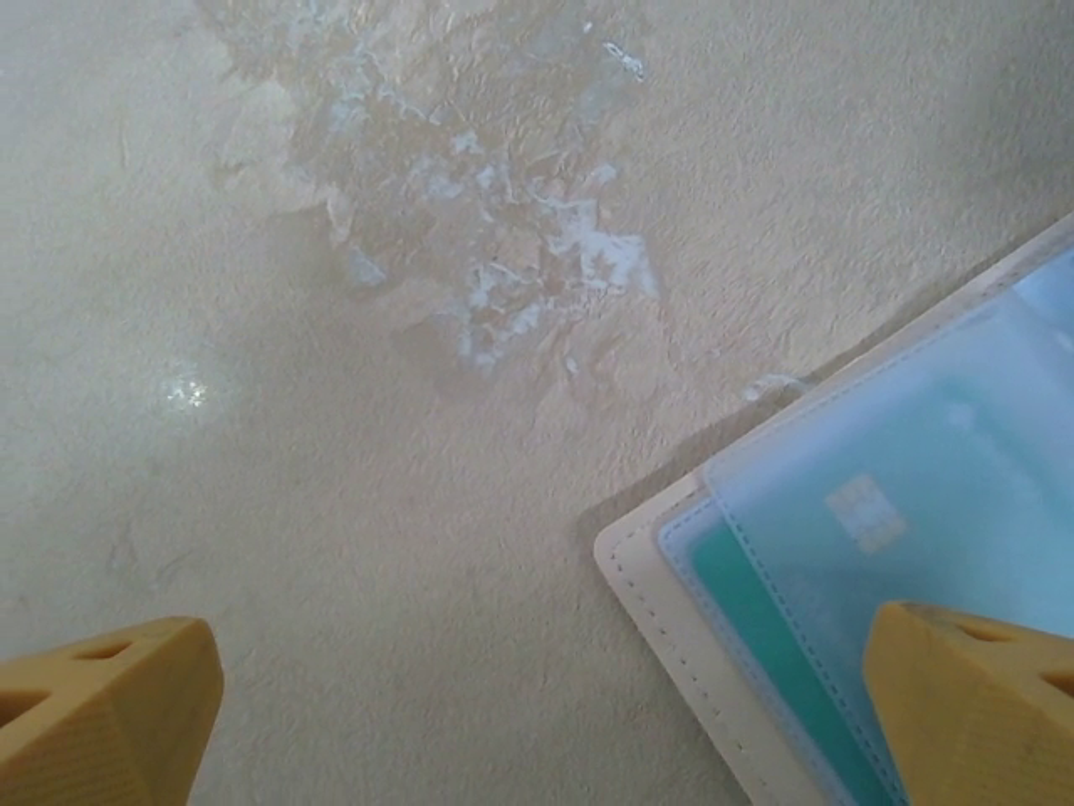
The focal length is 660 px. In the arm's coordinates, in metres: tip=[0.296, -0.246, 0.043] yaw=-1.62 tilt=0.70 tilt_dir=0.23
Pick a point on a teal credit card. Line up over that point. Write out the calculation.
Teal credit card: pixel (918, 486)
Where the gripper would land: (568, 617)
Offset right in the image ≈ 0.059 m
Offset up in the image ≈ 0.023 m
Image right, in the arm's axes = (cos(yaw), sin(yaw)) = (cos(-1.62), sin(-1.62)) = (-0.049, -0.999)
Image up, in the arm's axes = (-sin(yaw), cos(yaw)) = (0.999, -0.049)
Move = offset right × image right + offset up × image up = 0.059 × (-0.049, -0.999) + 0.023 × (0.999, -0.049) = (0.020, -0.060) m
New position = tip + move = (0.296, -0.246) + (0.020, -0.060) = (0.316, -0.306) m
Distance to move = √(0.020² + (-0.060)²) = 0.063 m
Lined up already (within 0.02 m)? 0.063 ≥ 0.02, so no
